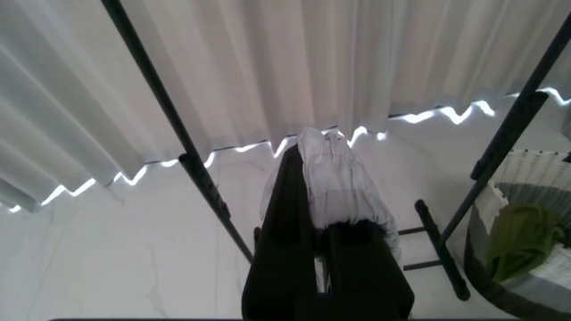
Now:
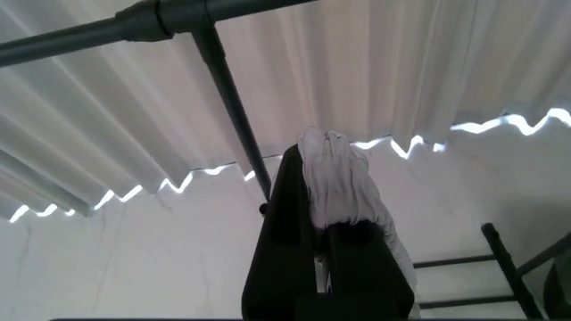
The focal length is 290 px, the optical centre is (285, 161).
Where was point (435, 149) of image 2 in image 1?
[379, 138]
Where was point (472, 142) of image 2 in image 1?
[410, 131]
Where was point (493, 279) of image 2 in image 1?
[422, 247]
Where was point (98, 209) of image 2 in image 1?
[46, 204]
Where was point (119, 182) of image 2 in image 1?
[70, 176]
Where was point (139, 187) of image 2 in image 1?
[92, 181]
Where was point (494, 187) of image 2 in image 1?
[427, 169]
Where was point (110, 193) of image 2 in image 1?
[60, 187]
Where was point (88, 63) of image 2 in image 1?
[32, 48]
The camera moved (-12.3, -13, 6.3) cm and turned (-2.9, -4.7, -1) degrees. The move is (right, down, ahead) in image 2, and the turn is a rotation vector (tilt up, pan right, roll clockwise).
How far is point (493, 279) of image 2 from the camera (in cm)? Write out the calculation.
Match in image 1: (422, 247)
Lens distortion: small
Without the rotation = (422, 247) rotated by (2.9, 4.7, 1) degrees = (449, 237)
Shift in x = 449 - 493 = -44 px
Pixels from centre = 449 - 285 = 164 px
Depth = (focal length · move right - pixels from centre · move ahead) / shift = (290 · (-12.3) - 164 · 6.3) / (-44) = (-3567 - 1033.2) / (-44) = -4600.2 / (-44) = 104.5 cm
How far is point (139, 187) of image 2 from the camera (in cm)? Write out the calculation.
Match in image 1: (92, 181)
Lens distortion: small
Without the rotation = (92, 181) rotated by (2.9, 4.7, 1) degrees = (125, 163)
Shift in y = 163 - 187 = -24 px
Pixels from centre = 163 - 161 = 2 px
Depth = (focal length · move down - pixels from centre · move ahead) / shift = (290 · (-13) - 2 · 6.3) / (-24) = (-3770 - 12.6) / (-24) = -3782.6 / (-24) = 157.6 cm
